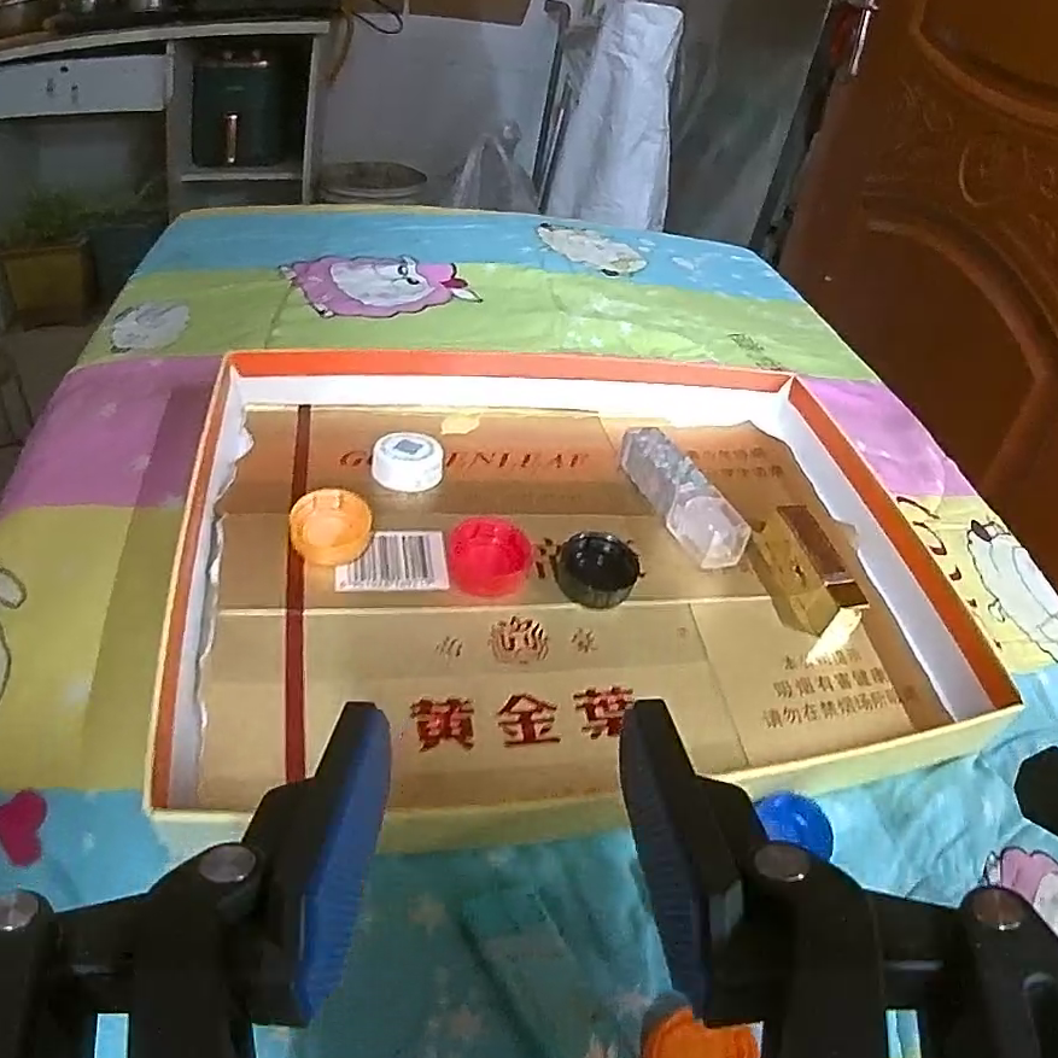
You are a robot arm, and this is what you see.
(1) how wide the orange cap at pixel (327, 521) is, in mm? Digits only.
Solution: 31
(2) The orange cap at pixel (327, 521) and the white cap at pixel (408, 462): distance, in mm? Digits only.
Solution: 50
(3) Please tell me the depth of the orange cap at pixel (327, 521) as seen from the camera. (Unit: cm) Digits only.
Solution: 27
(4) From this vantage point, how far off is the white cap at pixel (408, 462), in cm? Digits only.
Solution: 30
